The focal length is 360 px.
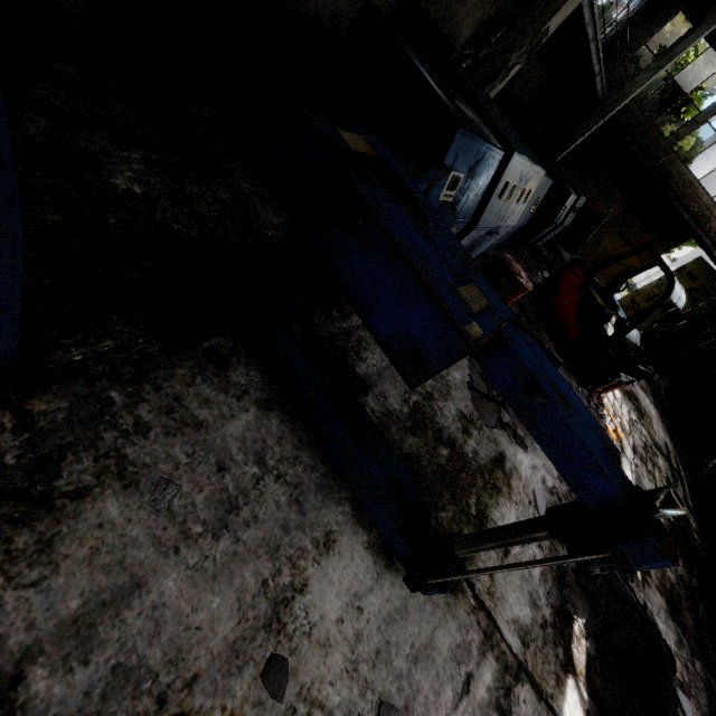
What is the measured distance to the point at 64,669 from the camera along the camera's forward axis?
141cm

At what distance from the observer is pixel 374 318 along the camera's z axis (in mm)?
1320

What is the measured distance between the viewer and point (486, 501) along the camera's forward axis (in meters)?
3.65

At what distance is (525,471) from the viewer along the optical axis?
445 centimetres

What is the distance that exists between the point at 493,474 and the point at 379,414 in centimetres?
168

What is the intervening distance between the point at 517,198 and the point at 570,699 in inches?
222

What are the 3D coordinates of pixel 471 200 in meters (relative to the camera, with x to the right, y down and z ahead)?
(1.28, -1.77, 4.03)

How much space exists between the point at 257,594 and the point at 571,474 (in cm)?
174

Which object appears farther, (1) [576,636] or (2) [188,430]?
(1) [576,636]

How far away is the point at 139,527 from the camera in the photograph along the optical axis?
69.9 inches

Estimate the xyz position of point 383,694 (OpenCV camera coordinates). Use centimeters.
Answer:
(15, 199, 212)

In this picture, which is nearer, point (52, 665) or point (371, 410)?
point (52, 665)

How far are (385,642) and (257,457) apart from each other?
1.43m

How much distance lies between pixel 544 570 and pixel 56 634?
13.2 feet

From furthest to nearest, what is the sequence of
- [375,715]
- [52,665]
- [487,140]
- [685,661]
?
1. [685,661]
2. [487,140]
3. [375,715]
4. [52,665]

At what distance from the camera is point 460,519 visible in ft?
10.8

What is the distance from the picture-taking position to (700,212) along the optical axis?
1529 cm

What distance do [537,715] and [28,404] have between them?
404cm

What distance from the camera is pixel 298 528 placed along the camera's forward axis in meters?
2.28

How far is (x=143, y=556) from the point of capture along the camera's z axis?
1732 millimetres

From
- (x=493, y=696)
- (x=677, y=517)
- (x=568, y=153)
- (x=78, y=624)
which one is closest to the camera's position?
(x=78, y=624)

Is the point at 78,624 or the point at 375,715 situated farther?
the point at 375,715

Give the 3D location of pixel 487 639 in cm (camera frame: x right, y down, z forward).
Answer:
(101, 221, 281)
